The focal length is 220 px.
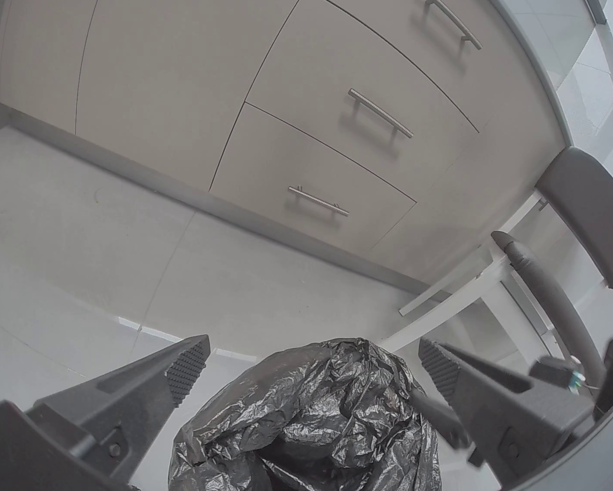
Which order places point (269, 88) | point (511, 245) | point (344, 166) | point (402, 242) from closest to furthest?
point (511, 245), point (269, 88), point (344, 166), point (402, 242)

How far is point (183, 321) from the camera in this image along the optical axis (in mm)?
387

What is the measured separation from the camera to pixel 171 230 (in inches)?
19.50

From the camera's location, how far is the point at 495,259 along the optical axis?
0.907ft

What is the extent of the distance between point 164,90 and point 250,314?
0.482m

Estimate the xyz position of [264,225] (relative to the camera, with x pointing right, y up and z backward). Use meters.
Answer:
(-0.118, 0.056, -0.624)

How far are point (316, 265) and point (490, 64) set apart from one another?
676mm

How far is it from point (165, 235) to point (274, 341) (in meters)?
0.347

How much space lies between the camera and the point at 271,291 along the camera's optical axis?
54.5 centimetres

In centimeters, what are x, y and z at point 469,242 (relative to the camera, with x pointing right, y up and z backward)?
(53.2, 0.2, -63.1)

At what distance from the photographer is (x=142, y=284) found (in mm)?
381

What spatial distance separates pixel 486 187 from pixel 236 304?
689mm

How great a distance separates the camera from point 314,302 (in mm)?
597

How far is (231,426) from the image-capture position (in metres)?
0.117

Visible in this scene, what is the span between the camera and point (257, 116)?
1.218 ft

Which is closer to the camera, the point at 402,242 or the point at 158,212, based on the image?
the point at 158,212

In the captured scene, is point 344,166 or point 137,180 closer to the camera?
point 344,166

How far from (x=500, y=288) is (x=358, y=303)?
45.0 centimetres

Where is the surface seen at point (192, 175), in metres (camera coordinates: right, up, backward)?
(-0.251, 0.151, -0.448)

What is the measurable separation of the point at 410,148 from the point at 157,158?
1.785 feet

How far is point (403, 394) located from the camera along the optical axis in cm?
21.6

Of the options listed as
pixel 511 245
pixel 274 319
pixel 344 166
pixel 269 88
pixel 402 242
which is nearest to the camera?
pixel 511 245

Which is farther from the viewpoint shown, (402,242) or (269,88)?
(402,242)
